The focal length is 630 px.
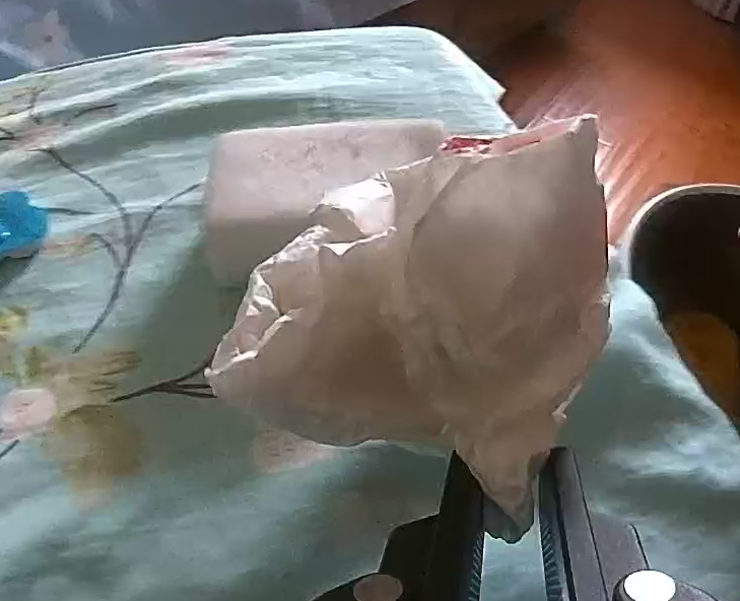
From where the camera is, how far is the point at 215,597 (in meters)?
0.132

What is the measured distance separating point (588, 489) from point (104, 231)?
180 mm

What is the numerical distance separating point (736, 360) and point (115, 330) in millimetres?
326

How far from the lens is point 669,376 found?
167 mm

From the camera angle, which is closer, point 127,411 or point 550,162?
point 550,162

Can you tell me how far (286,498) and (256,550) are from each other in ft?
0.049

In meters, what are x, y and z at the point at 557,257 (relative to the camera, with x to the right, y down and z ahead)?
(0.028, -0.006, 0.090)

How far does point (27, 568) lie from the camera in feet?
0.434

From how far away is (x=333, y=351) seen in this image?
0.098 metres

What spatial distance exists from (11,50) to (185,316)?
33.3 centimetres

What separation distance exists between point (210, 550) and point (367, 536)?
0.039 metres

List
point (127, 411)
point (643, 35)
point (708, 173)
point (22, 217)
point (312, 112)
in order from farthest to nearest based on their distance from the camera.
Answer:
point (643, 35) → point (708, 173) → point (312, 112) → point (22, 217) → point (127, 411)

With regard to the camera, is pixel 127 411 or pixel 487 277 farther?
pixel 127 411

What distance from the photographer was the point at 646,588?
0.071 m

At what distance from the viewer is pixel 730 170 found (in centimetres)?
113.8

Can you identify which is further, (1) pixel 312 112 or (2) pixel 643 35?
(2) pixel 643 35

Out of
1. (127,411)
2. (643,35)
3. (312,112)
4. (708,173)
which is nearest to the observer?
(127,411)

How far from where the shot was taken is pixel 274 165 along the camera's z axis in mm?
192

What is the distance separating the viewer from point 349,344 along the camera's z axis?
9.7 cm

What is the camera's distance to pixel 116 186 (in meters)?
0.229

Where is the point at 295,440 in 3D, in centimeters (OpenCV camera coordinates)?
(-2.0, 3.5, 15.8)

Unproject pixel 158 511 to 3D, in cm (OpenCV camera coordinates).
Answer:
(-5.5, 5.1, 14.6)

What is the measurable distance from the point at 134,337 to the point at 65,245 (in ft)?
0.178
